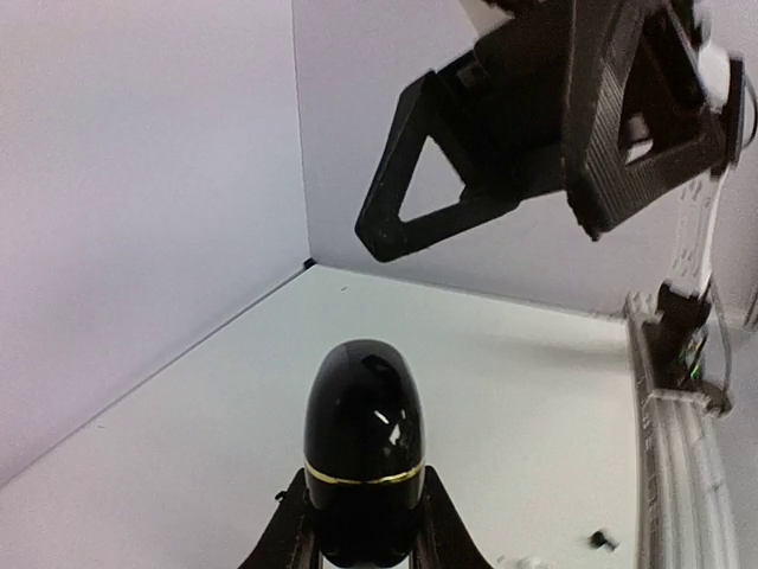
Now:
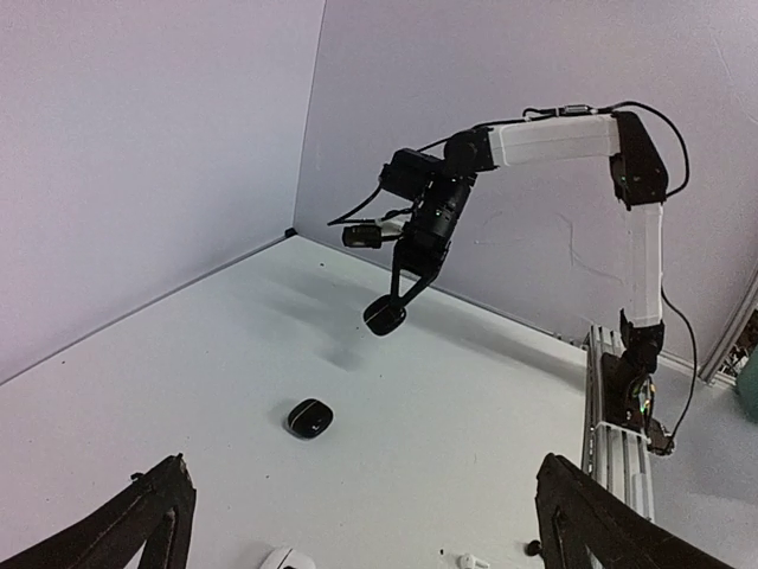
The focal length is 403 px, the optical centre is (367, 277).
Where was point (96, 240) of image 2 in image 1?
[112, 304]
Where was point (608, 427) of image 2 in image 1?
[658, 399]
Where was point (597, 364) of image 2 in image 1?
[638, 336]
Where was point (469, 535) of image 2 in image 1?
[528, 538]
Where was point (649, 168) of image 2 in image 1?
moved
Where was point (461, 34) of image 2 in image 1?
[431, 32]
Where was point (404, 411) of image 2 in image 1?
[445, 422]
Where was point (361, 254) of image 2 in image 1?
[382, 271]
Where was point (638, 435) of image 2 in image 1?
[692, 401]
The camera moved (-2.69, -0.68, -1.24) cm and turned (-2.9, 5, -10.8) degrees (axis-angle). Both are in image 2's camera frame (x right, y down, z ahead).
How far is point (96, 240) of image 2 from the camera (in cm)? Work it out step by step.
Same point in image 1: (112, 304)
Lens distortion: too large to triangulate
Depth by eye ~ 50.0 cm
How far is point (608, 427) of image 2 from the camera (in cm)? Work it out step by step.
Same point in image 1: (658, 399)
Lens distortion: too large to triangulate
Depth by eye ~ 51.4 cm
